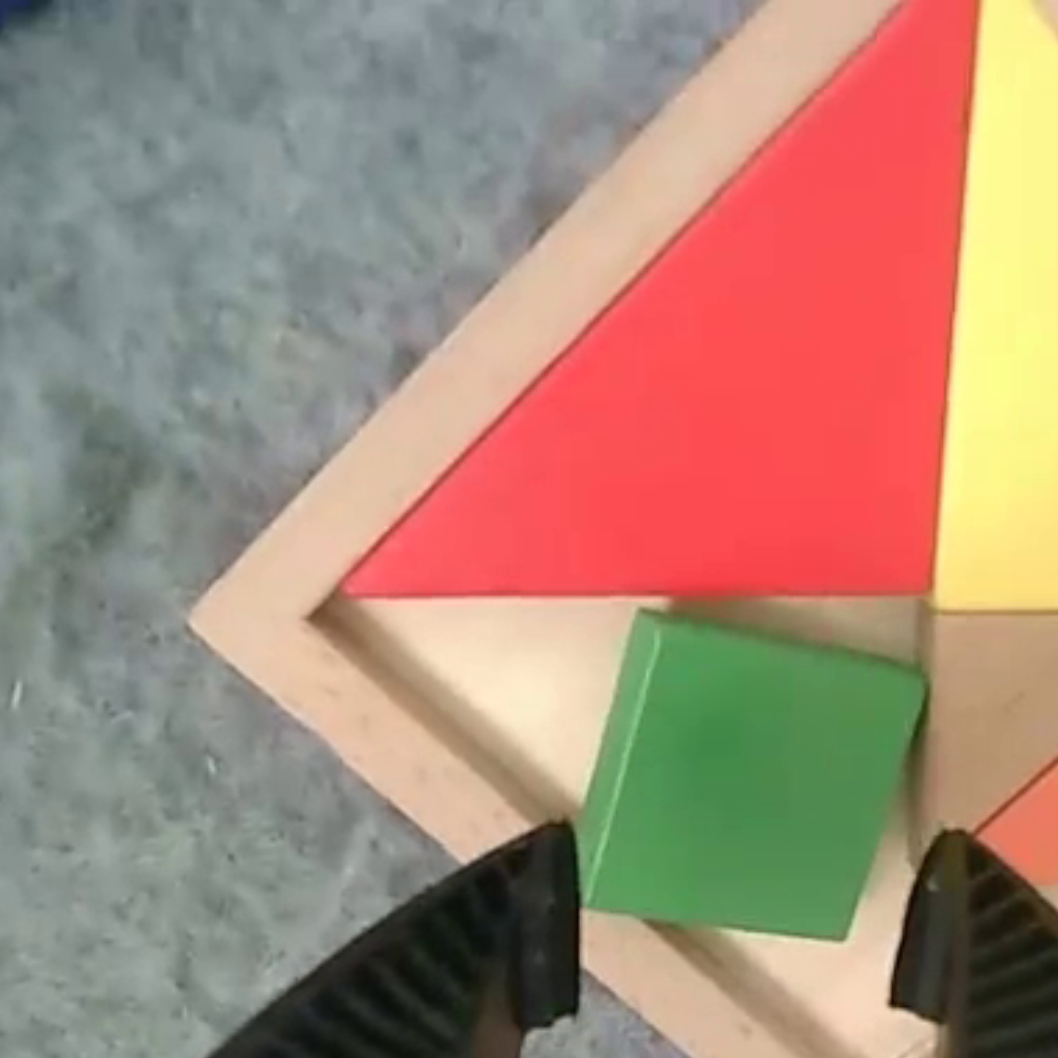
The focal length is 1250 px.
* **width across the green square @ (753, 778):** 36 mm
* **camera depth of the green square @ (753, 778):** 152 mm
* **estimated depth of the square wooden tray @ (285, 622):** 144 mm
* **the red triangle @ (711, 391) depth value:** 139 mm
